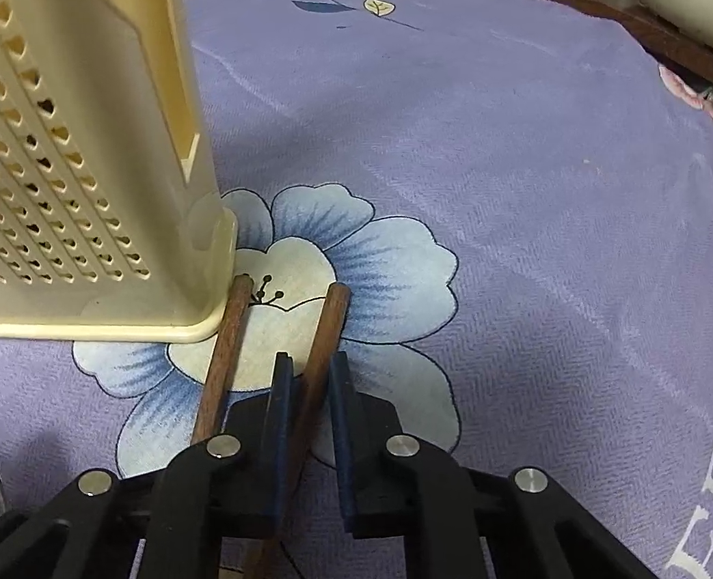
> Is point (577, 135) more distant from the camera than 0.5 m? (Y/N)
N
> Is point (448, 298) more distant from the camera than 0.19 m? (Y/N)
N
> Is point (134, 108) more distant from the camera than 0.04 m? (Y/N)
Y
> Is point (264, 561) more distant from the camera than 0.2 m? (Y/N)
N
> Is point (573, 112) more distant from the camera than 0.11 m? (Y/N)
Y
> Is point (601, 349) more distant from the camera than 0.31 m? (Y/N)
N
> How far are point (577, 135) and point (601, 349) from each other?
0.132 m
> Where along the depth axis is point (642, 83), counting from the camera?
0.245 m
